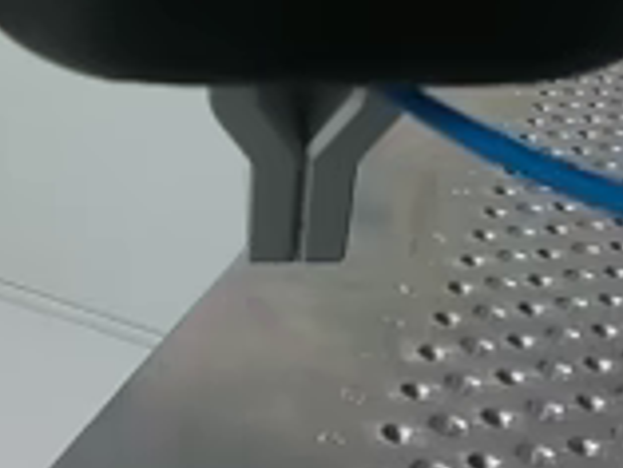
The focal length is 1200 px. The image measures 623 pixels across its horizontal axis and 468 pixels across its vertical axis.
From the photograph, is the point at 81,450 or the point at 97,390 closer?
the point at 81,450

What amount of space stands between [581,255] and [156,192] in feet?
3.48

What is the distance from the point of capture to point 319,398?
290 mm

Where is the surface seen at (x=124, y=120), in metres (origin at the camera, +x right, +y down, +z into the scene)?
(-0.216, -0.131, 1.384)

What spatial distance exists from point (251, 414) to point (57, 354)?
1220 mm

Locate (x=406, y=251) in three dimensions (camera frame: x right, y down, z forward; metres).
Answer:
(0.029, 0.005, 0.369)

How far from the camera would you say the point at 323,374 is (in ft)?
0.98

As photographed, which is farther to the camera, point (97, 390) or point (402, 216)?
point (97, 390)

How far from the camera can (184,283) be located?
1.45 m

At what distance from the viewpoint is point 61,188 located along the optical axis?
1451mm

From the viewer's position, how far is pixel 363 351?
1.027 ft

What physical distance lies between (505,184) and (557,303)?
0.262 feet

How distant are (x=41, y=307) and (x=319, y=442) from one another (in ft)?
4.27

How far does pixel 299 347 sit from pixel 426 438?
0.04m

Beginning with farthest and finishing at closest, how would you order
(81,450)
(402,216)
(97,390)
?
(97,390) > (402,216) > (81,450)

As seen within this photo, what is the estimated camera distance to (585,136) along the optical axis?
48.8cm

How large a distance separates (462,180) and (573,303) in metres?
0.08

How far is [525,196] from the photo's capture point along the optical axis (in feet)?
1.38

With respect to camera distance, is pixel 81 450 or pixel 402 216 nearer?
pixel 81 450

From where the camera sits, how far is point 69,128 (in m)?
1.41

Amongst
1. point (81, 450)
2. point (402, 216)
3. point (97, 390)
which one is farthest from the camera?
point (97, 390)

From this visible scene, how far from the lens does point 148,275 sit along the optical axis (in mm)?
1463

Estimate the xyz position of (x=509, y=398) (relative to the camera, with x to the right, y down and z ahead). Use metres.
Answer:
(0.049, 0.040, 0.306)
